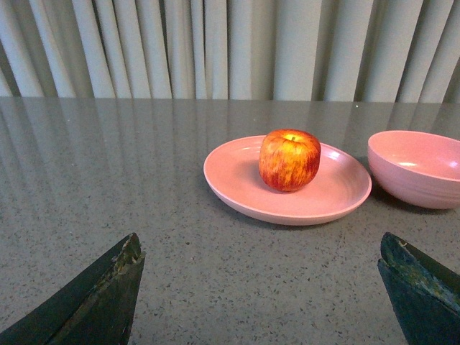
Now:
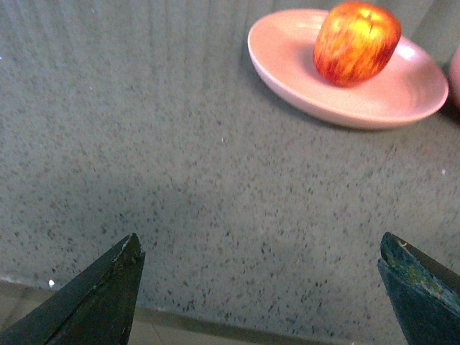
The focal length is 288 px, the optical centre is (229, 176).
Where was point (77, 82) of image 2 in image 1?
[58, 228]
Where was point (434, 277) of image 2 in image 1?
on the gripper
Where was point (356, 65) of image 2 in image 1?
[293, 175]
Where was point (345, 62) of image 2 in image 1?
[284, 174]
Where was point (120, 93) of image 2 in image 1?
[97, 232]
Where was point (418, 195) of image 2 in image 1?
[372, 275]
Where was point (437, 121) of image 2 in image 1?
[373, 205]
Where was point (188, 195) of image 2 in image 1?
[164, 318]
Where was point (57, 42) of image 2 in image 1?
[41, 196]
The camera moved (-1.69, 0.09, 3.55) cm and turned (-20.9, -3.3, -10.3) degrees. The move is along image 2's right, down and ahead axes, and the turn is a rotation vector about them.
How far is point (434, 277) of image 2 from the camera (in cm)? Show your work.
Same point in image 1: it moves with the camera, so can't triangulate
Depth ≈ 7.6 cm
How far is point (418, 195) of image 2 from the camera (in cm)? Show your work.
Same point in image 1: (372, 275)
Lens distortion: small
Corrected for the turn = (372, 275) rotated by (20.9, 3.3, 10.3) degrees = (372, 192)
Shift in x = 372 - 418 = -46 px
Pixels from centre = 372 - 229 = 143 px
Depth = (focal length · move right - pixels from centre · move ahead) / shift = (288 · (-1.69) - 143 · 3.55) / (-46) = (-486.72 - 507.65) / (-46) = -994.37 / (-46) = 21.6 cm
